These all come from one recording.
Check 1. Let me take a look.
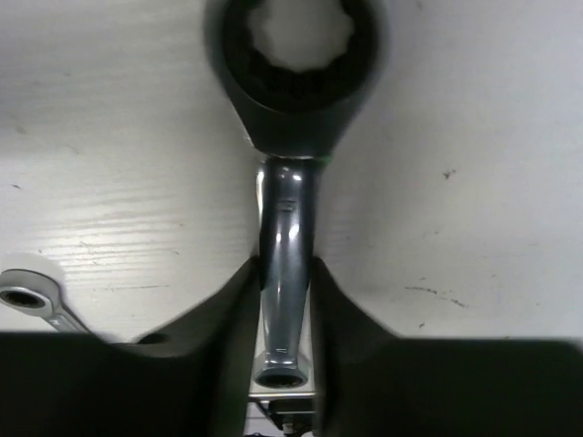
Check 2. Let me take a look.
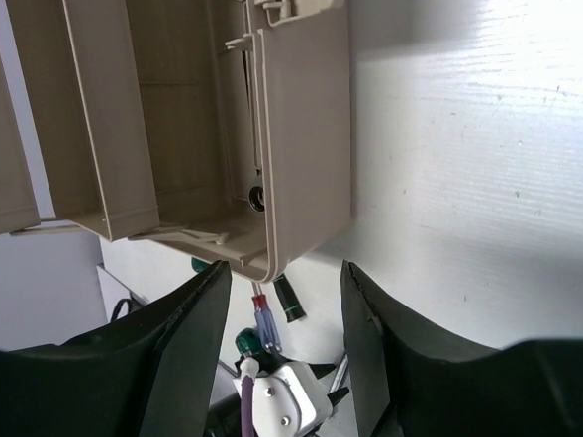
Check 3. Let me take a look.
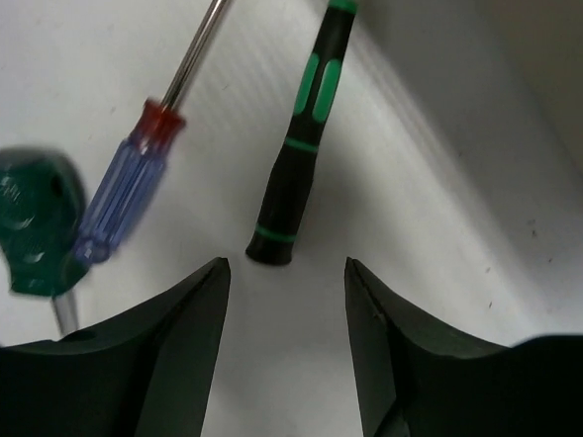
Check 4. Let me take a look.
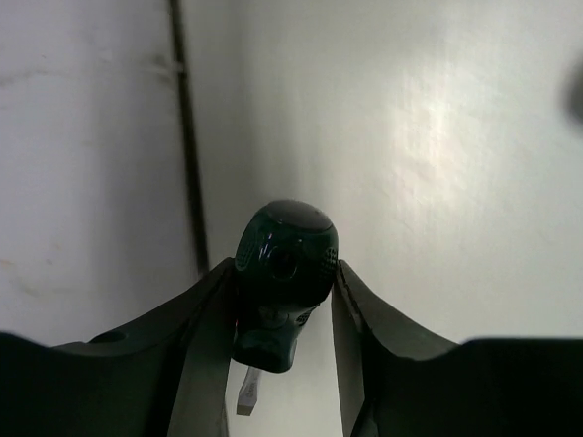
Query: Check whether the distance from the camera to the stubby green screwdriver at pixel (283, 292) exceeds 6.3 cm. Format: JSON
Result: {"answer": true}
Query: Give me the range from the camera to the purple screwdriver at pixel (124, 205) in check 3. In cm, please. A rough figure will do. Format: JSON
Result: {"answer_cm": 16}
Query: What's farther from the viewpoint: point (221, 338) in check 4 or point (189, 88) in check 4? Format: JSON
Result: {"answer": "point (189, 88) in check 4"}
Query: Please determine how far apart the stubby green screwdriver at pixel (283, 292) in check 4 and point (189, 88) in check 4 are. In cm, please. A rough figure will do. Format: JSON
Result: {"answer_cm": 10}
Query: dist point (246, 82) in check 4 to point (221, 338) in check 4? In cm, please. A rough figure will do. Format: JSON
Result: {"answer_cm": 11}
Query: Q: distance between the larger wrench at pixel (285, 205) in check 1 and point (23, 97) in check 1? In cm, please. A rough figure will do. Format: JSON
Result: {"answer_cm": 7}
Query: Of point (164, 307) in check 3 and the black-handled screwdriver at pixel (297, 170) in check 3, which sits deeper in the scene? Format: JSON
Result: {"answer": "black-handled screwdriver at pixel (297, 170) in check 3"}
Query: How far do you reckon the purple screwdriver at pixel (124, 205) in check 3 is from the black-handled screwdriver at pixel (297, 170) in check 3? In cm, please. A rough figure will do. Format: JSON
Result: {"answer_cm": 7}
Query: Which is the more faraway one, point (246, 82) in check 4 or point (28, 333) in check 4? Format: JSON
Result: {"answer": "point (28, 333) in check 4"}
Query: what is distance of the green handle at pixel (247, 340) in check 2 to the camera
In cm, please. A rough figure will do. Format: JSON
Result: {"answer_cm": 48}
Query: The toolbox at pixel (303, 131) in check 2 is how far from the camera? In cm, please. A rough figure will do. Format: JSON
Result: {"answer_cm": 27}
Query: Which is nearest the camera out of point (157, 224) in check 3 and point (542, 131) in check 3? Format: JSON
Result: {"answer": "point (542, 131) in check 3"}
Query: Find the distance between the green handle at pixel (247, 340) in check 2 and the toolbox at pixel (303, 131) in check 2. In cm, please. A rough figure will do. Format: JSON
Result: {"answer_cm": 30}
